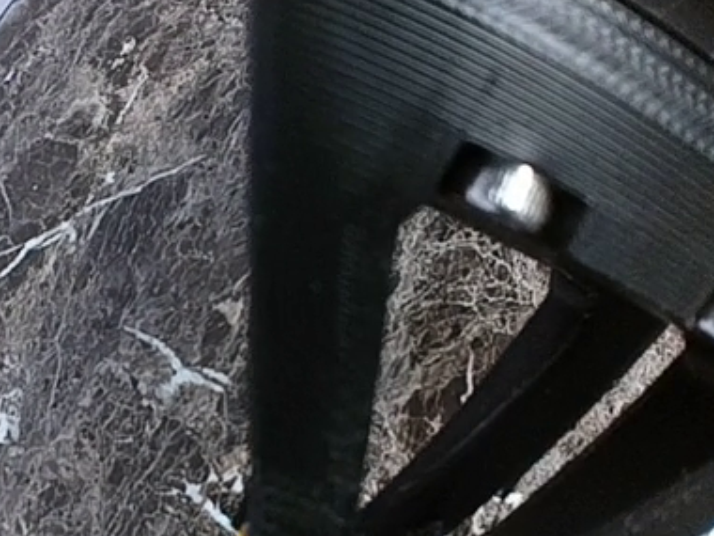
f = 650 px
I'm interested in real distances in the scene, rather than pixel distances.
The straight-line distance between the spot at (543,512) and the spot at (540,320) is 35mm.
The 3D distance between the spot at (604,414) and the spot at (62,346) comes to 281mm.
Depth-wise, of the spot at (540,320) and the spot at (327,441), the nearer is the spot at (327,441).
